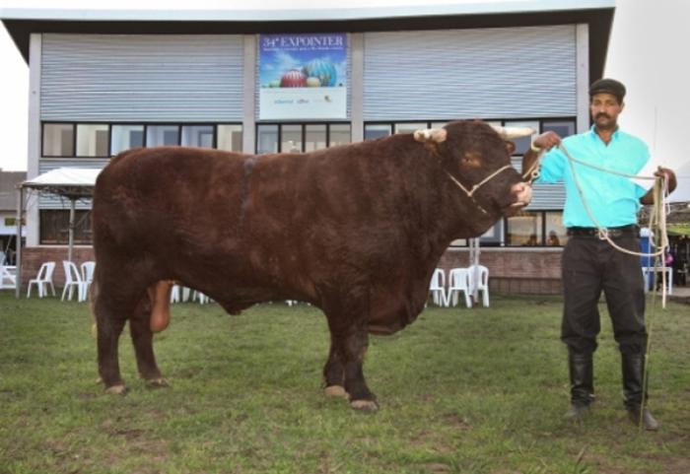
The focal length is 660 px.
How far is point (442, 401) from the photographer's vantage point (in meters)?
5.25

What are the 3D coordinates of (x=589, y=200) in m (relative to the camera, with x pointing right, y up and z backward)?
(1.77, 0.26, -4.80)

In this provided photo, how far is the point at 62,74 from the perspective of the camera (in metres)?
22.7

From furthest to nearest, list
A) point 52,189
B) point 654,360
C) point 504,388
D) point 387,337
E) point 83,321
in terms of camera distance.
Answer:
1. point 52,189
2. point 83,321
3. point 387,337
4. point 654,360
5. point 504,388

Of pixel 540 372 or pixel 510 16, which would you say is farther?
pixel 510 16

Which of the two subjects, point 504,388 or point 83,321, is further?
point 83,321

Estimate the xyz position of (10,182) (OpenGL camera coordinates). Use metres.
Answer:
(-28.96, 4.69, -57.41)

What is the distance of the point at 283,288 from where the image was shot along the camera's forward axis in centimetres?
538

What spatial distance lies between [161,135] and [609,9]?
50.0ft

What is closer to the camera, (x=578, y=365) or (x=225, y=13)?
(x=578, y=365)

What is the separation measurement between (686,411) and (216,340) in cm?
571

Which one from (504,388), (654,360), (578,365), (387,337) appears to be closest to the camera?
(578,365)

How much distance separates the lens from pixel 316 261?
16.9 feet

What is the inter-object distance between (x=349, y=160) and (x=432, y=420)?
6.95 ft

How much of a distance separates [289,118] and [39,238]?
9.34 metres

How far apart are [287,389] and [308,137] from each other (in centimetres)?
1748

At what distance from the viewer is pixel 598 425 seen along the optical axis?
4551 mm

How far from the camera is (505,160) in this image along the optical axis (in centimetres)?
491

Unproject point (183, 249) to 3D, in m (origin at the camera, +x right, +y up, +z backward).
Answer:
(-1.32, -0.10, -5.43)

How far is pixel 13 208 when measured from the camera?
49.2 metres

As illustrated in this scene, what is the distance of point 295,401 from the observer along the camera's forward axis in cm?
526

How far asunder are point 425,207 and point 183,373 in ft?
9.73

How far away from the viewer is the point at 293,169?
545 cm
